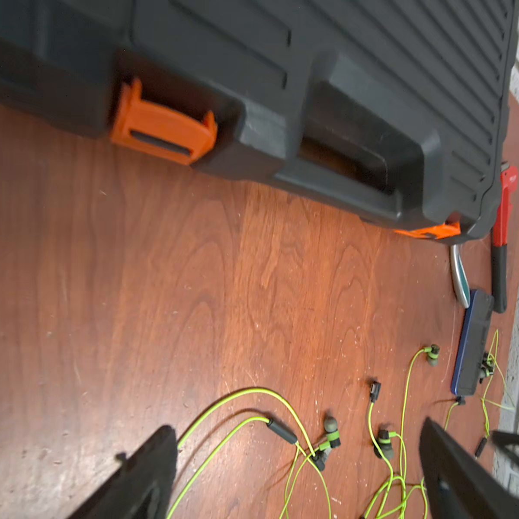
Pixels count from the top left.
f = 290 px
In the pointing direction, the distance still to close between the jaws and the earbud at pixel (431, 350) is 21.4cm.
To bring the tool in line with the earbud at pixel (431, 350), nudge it right.
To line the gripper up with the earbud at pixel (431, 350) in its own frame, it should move 16.3cm to the right and 16.0cm down.
